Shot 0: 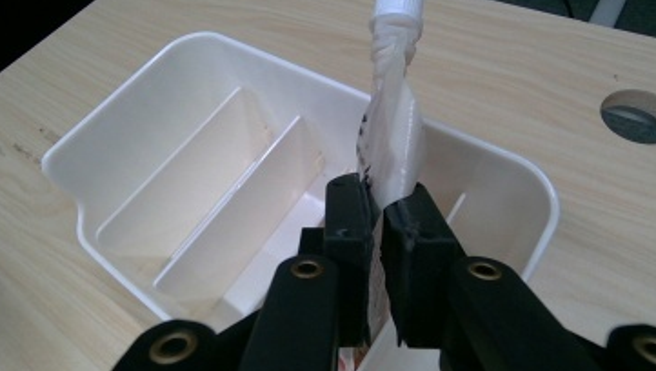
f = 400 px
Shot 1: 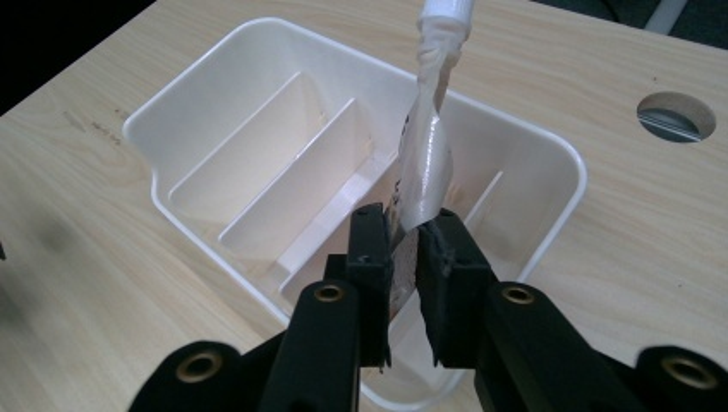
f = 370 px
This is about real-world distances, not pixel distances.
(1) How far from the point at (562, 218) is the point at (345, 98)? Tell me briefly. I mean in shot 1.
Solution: Looks like 164 mm.
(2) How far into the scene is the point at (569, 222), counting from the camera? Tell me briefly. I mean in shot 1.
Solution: Around 247 mm.
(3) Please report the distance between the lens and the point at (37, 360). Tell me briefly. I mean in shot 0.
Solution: 253 mm, roughly.
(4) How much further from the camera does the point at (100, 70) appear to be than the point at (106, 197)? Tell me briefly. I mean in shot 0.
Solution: Roughly 145 mm.
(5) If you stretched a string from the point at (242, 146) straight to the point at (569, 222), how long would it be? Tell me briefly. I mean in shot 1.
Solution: Around 225 mm.
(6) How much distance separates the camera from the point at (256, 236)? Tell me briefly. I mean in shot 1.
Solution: 233 mm or so.
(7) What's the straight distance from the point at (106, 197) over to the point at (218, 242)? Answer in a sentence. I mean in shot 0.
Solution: The distance is about 83 mm.
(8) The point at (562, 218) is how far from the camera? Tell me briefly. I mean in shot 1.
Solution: Depth: 154 mm.
